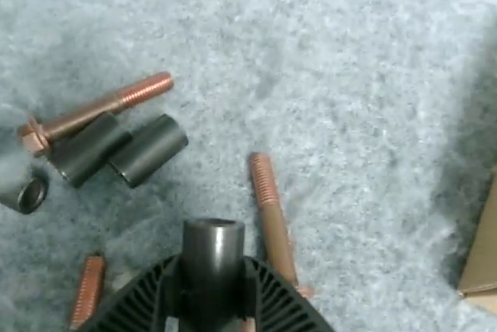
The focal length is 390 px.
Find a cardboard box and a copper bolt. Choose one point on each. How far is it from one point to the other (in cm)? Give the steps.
Cardboard box: pixel (478, 279), depth ≈ 15.8 cm
Copper bolt: pixel (38, 136), depth ≈ 16.8 cm
Difference in the image plane ≈ 19.3 cm
Depth difference = 16.8 - 15.8 = 1.0 cm
Distance = √(difference in the image plane² + depth difference²) = √(19.3² + 1.0²) = 19.3 cm
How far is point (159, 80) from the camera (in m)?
0.19
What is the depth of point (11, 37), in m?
0.20
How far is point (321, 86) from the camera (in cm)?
20.2
